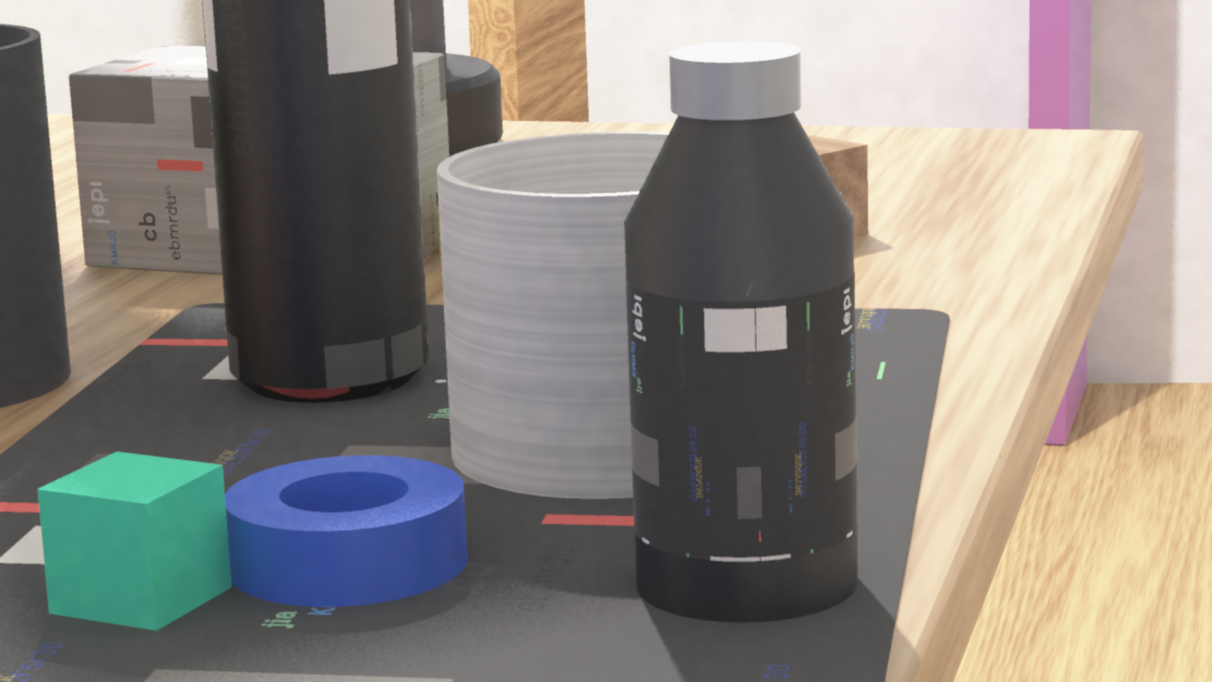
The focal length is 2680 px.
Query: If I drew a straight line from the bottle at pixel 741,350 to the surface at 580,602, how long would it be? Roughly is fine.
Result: Best guess: 8 centimetres.
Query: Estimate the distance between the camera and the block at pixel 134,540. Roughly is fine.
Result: The block at pixel 134,540 sits about 62 centimetres away.
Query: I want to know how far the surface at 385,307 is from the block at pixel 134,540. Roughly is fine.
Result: Around 19 centimetres, point to point.
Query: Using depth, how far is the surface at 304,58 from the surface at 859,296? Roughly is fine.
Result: I'd say 23 centimetres.
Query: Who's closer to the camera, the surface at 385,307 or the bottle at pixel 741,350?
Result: It's the bottle at pixel 741,350.
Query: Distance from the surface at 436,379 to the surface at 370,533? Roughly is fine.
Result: I get 20 centimetres.
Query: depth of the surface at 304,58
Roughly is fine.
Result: 77 centimetres, roughly.
